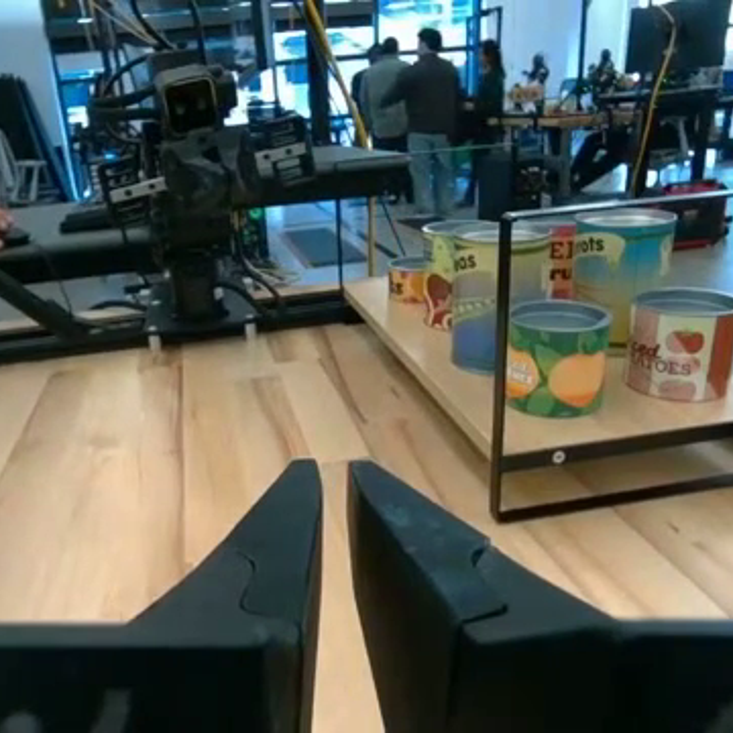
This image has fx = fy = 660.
Q1. What's the distance from my viewpoint to the blue can marked SALMON located at (624, 237)? (Unit: centimeters) No need to be exact.
A1. 46 cm.

Q2. The blue can marked SALMON located at (624, 237) sits on which side of the fingers, left or right?
A2. Right.

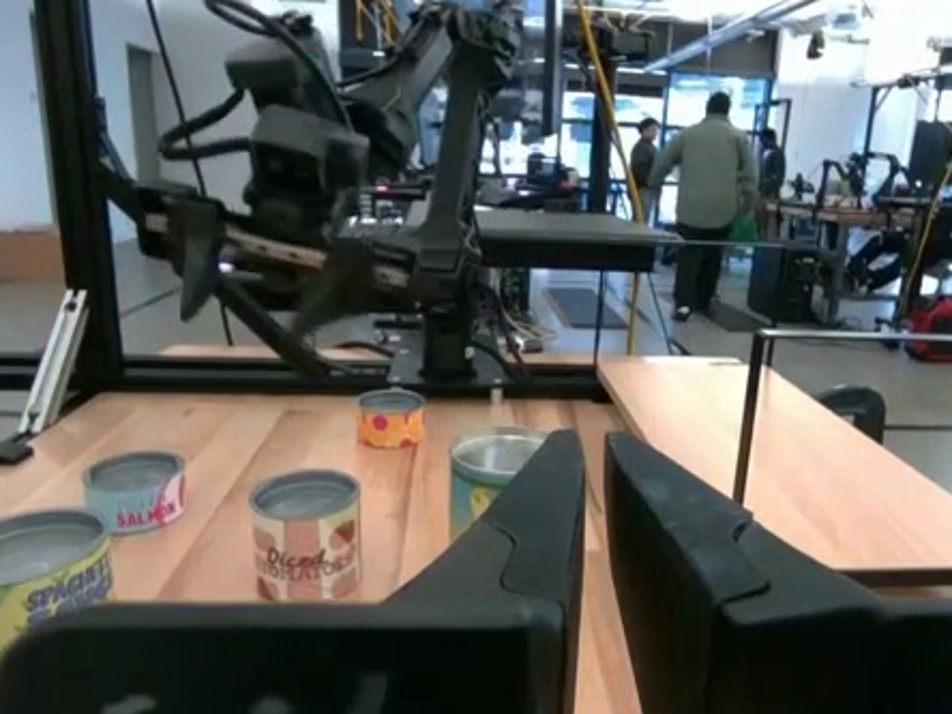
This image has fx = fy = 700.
Q3. What's the distance from my viewpoint to the colourful can located at (22, 571)? (Unit: centimeters) No need to be exact.
A3. 30 cm.

Q4. The wider can located at (489, 453) sits on which side of the fingers, left or right?
A4. Left.

